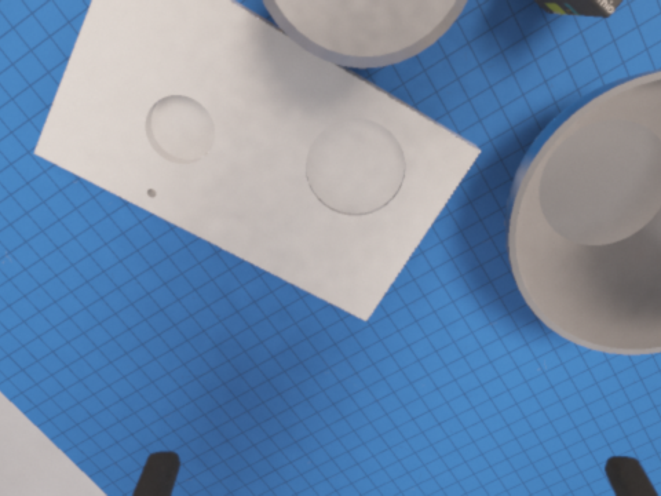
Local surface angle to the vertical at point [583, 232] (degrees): 90
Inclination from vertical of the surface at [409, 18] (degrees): 90
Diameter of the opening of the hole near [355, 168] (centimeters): 5.2
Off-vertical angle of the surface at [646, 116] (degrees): 40
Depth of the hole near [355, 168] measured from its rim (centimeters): 0.4
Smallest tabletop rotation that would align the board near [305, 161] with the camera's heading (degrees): 64
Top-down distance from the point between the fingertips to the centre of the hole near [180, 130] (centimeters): 9.5
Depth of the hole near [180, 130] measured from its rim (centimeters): 1.0
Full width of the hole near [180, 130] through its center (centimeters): 3.5
